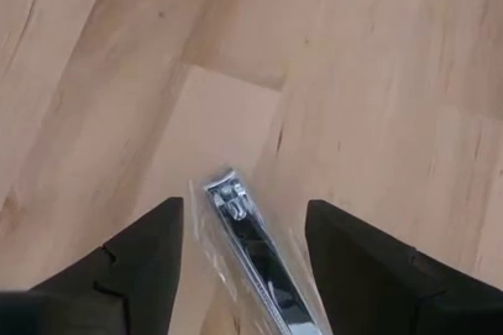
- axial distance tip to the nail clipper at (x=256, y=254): 27 mm
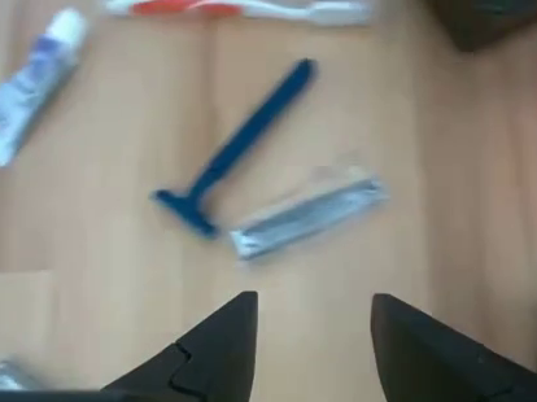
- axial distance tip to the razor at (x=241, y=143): 125 mm
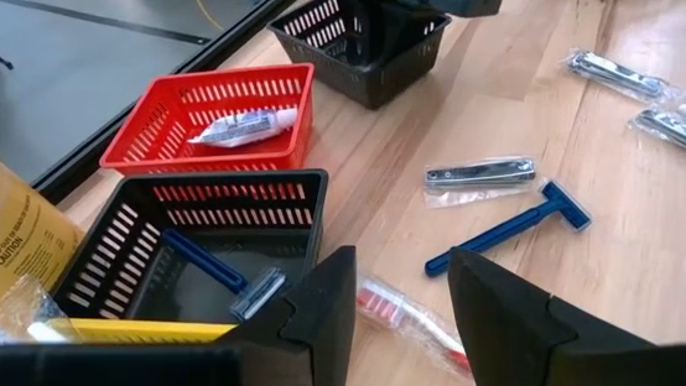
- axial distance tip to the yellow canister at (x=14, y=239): 114 mm
